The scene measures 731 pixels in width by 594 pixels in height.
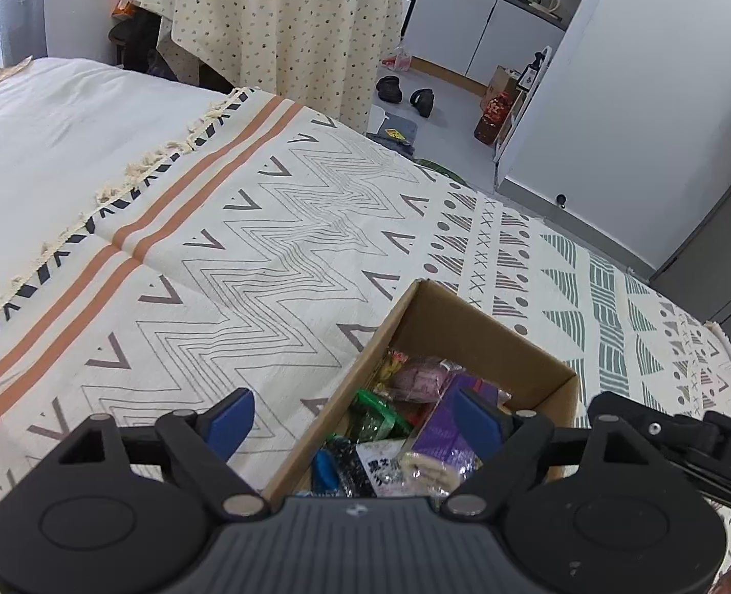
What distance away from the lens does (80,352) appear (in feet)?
0.864

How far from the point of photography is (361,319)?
0.367m

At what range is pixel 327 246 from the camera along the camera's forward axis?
0.420m

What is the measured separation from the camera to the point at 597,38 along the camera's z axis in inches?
37.48

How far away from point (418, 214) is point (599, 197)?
131.1cm

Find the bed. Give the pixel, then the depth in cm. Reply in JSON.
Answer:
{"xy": [54, 130], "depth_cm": 42.9}

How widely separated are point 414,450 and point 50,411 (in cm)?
28.4

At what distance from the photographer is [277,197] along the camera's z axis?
1.493 feet

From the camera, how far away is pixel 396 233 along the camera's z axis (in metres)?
0.474

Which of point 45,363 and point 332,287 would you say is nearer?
point 45,363

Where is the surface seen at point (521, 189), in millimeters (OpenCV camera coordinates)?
(654, -452, 1460)

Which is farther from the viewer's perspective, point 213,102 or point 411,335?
point 213,102

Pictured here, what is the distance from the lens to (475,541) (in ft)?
0.162

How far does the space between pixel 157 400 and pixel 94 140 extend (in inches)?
17.38

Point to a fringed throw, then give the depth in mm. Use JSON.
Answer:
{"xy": [279, 248], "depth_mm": 399}

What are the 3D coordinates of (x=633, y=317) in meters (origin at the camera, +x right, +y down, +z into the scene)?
(0.429, 0.031, 0.500)

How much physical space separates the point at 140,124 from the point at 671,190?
1.804 meters

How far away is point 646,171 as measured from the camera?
46.93 inches

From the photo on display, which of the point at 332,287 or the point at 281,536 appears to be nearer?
the point at 281,536
